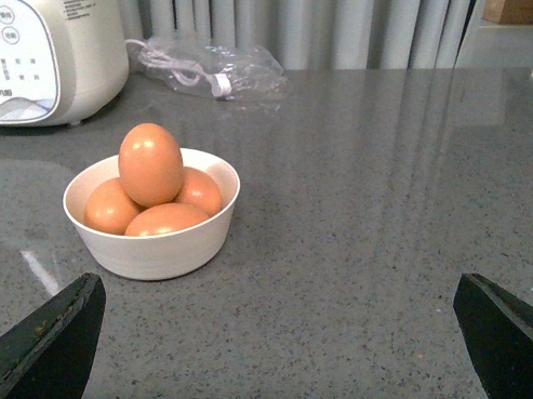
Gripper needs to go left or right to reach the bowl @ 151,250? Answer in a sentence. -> The side of the gripper that the bowl @ 151,250 is on is the left.
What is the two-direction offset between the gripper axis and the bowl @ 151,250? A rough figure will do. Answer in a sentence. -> In the gripper frame, pointing the fingers straight at the bowl @ 151,250 calls for a shift of 6 cm to the left and 9 cm down.
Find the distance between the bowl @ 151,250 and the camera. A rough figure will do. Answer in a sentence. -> The scene depth at the bowl @ 151,250 is 25 cm.
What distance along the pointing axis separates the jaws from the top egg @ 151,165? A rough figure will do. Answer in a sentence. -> Counting only the direction the gripper points, the top egg @ 151,165 is ahead of the jaw tips by 16 cm.
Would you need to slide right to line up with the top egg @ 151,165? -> No.
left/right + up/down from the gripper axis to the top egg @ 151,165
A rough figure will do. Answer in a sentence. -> The alignment correction needed for the top egg @ 151,165 in gripper coordinates is 6 cm to the left and 5 cm down.
